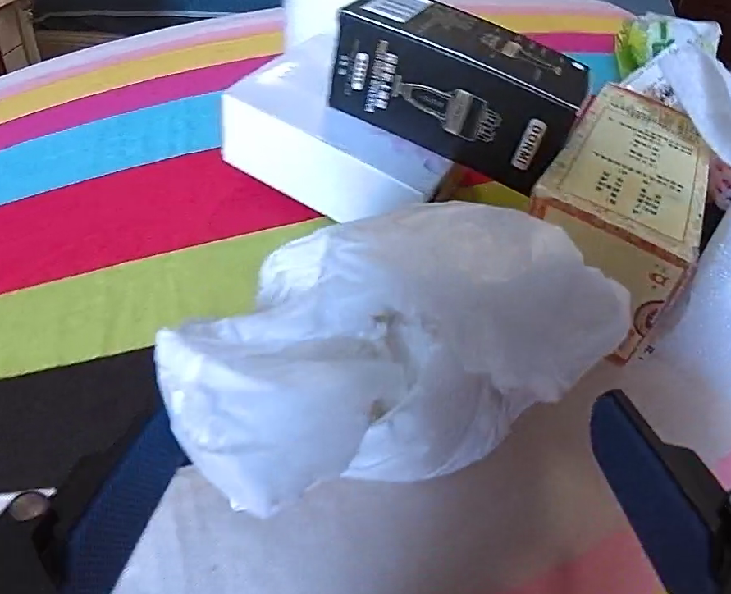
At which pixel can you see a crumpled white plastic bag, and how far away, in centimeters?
(392,344), 10.0 centimeters

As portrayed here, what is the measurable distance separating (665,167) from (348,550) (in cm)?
15.3

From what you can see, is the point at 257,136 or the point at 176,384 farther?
the point at 257,136

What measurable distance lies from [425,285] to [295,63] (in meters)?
0.141

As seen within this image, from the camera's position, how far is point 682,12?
2792 millimetres

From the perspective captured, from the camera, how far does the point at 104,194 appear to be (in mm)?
216

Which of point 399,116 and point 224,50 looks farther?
point 224,50

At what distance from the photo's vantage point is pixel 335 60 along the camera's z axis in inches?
6.36

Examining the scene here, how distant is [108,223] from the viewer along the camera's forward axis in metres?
0.202

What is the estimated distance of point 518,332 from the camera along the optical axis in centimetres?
9.7

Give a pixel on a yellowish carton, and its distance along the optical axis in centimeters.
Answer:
(622, 188), 13.7 centimeters

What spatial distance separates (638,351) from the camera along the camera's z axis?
0.491 feet

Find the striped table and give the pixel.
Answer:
(23, 229)

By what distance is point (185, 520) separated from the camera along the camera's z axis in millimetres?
124

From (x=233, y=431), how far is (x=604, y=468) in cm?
8.1

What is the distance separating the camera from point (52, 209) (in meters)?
0.209

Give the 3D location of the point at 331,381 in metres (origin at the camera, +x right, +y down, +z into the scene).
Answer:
(-0.006, 0.016, 0.096)

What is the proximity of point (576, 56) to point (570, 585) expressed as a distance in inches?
13.84

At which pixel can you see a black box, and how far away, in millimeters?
(458, 89), 150 millimeters

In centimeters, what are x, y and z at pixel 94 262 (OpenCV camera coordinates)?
(-11.1, -1.2, 18.7)

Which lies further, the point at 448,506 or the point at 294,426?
the point at 448,506

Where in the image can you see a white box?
(302, 139)
